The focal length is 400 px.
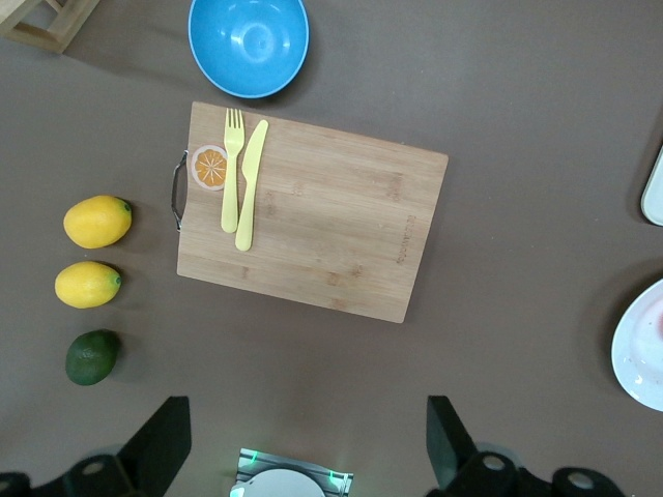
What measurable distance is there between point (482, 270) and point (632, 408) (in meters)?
0.324

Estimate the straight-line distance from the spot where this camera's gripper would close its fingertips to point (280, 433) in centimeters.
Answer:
54.1

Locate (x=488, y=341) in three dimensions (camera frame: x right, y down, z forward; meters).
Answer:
(0.222, 0.128, 0.579)

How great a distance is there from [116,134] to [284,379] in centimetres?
42.2

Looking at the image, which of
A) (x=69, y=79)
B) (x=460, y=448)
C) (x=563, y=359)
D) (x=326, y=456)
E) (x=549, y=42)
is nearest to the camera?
(x=460, y=448)

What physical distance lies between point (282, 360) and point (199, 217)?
0.244 m

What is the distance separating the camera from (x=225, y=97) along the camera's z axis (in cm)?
50.7

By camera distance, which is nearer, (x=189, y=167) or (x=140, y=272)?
(x=189, y=167)

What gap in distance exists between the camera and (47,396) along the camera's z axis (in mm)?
658

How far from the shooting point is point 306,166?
0.513 metres

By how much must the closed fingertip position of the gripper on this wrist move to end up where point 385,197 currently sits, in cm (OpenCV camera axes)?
(7.6, -13.4, 35.3)

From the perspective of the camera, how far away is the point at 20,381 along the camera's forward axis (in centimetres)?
65.2

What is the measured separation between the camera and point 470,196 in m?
0.522

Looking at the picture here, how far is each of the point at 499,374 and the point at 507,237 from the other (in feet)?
0.688

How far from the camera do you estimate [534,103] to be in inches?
19.13

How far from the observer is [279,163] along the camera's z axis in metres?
0.515

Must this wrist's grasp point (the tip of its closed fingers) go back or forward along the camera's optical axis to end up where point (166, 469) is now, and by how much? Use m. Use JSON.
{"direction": "back", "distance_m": 0.034}

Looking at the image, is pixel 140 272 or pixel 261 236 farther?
pixel 140 272

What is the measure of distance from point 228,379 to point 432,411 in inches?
21.44

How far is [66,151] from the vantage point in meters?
0.539

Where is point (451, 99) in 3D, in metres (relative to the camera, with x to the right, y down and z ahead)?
(0.143, -0.188, 0.491)

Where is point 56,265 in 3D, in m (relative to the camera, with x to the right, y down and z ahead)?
(-0.412, 0.019, 0.588)

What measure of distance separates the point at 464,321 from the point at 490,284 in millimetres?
65

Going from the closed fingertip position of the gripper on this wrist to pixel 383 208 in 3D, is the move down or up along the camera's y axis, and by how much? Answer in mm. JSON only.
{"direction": "up", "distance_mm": 120}

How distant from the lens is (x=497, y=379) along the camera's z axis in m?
0.595

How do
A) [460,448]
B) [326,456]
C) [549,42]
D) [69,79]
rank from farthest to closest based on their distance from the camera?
[326,456], [69,79], [549,42], [460,448]
